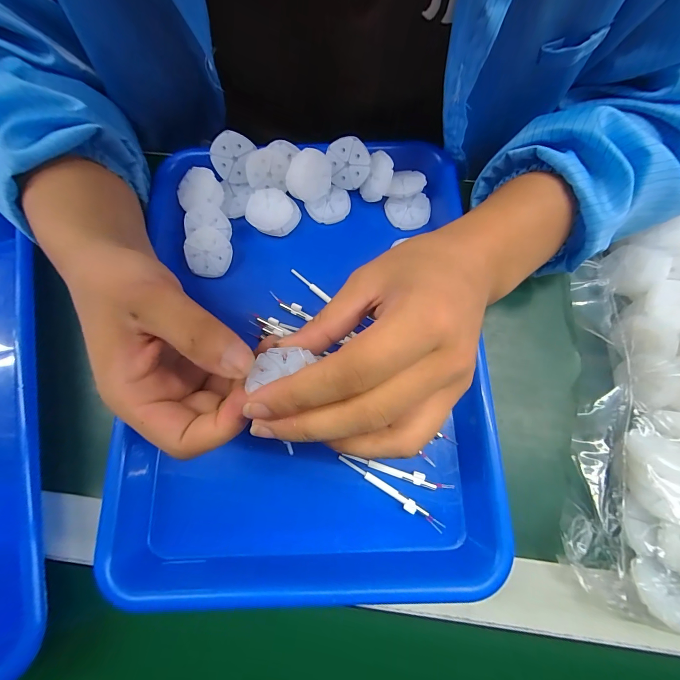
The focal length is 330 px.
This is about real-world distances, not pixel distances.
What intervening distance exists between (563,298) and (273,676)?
0.582 meters

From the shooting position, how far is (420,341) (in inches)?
5.69

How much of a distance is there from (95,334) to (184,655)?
53.6cm

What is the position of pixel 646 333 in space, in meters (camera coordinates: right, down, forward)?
(0.215, -0.005, 0.235)

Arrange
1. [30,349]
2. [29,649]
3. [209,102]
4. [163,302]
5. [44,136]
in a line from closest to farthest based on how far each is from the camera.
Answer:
1. [163,302]
2. [29,649]
3. [44,136]
4. [30,349]
5. [209,102]

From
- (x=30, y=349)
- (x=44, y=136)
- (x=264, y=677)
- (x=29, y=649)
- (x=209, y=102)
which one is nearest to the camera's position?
(x=29, y=649)

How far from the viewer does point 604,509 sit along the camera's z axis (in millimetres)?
217

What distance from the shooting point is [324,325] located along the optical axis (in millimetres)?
181

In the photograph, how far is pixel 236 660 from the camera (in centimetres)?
46.1

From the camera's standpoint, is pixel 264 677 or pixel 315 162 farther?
pixel 264 677

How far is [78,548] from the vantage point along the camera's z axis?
0.225m

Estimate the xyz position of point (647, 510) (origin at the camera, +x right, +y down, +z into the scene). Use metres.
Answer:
(0.186, 0.104, 0.202)

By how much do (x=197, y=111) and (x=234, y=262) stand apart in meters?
0.155

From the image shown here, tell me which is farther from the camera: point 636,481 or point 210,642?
point 210,642

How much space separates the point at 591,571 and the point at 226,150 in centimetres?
39.5

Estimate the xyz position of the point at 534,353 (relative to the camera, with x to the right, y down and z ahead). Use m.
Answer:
(0.158, 0.011, 0.271)

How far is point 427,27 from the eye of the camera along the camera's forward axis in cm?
21.1

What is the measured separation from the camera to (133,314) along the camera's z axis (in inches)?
6.24

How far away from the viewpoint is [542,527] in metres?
0.228

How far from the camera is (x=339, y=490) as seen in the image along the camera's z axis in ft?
0.756

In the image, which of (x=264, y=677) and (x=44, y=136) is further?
(x=264, y=677)

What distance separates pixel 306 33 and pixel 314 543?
13.85 inches

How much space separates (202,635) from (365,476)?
468 mm
